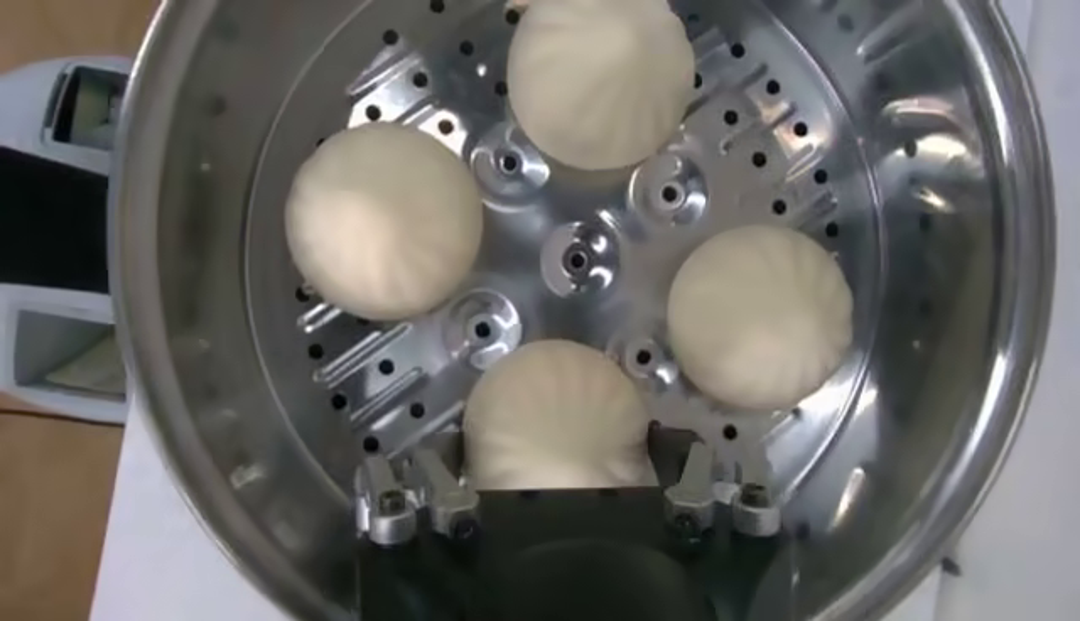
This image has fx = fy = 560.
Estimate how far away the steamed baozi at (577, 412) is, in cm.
23.7
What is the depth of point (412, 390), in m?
0.242
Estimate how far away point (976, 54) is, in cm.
18.4
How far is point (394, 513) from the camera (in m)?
0.146
